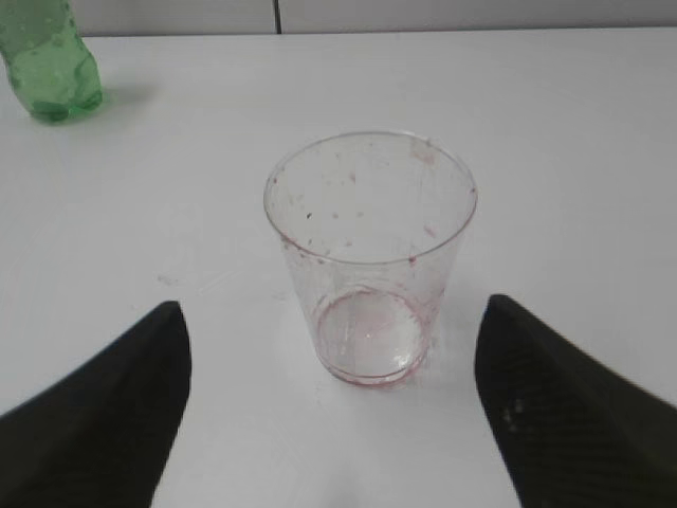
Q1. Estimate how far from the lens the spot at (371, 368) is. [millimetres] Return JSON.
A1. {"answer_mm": 214}

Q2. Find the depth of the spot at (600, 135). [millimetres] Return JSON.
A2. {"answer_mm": 342}

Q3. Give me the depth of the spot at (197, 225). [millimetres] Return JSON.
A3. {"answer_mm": 300}

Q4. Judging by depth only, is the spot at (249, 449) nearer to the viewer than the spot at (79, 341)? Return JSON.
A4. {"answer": true}

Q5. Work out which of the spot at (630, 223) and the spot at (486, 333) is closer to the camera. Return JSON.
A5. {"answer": "spot at (486, 333)"}

